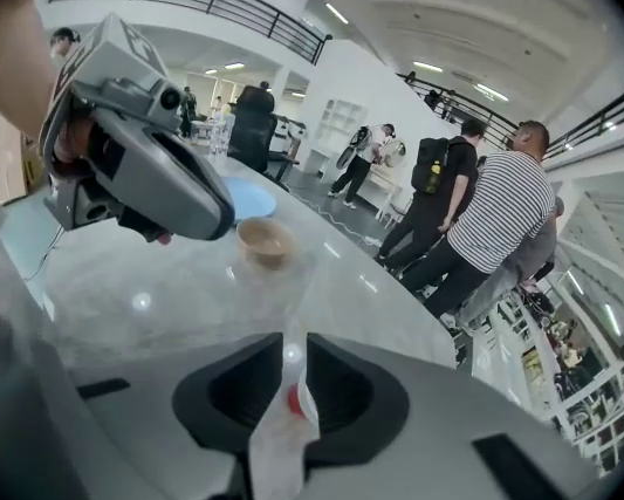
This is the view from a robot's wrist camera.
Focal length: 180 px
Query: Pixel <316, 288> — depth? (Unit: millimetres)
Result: 341
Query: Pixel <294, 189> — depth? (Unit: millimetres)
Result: 3032
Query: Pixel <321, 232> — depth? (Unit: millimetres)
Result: 518
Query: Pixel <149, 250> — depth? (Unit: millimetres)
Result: 239
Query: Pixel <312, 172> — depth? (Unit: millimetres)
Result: 4459
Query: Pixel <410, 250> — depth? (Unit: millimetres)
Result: 1675
